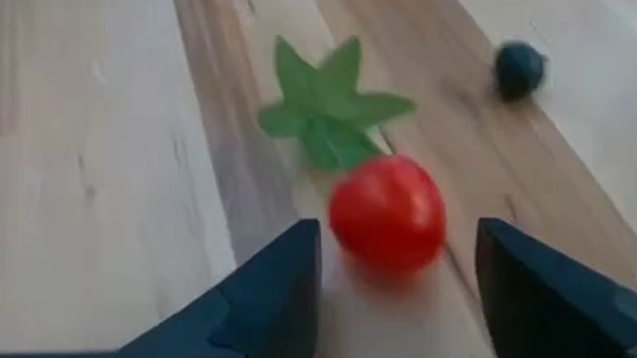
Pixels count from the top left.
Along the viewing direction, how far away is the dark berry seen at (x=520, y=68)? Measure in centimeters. 13.8 centimeters.
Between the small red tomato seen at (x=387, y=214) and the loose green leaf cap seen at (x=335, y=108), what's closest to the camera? The small red tomato.
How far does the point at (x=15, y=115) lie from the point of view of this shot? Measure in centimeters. 15.2 centimeters.
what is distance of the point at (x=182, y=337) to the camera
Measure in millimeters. 64 millimeters.
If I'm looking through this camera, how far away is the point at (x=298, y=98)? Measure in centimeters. 14.7 centimeters.
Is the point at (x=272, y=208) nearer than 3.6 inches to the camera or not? No.
